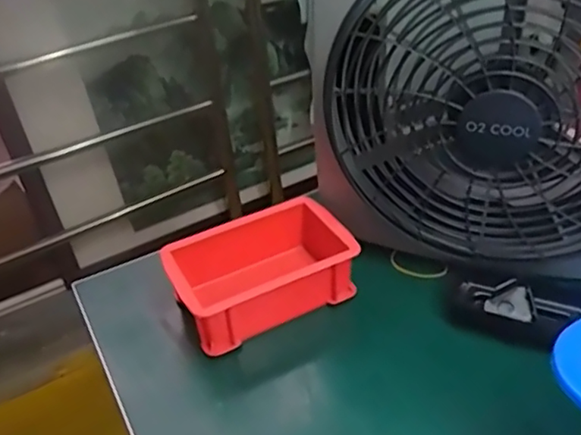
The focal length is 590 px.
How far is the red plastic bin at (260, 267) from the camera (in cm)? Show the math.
Edges: (182, 304), (349, 231)
Actual size ≈ 15.8 cm
Apparent size = √((349 − 182)² + (304 − 231)²) = 182 px
Distance = focal length × actual size ÷ apparent size = 590 × 15.8 ÷ 182 = 51.2 cm
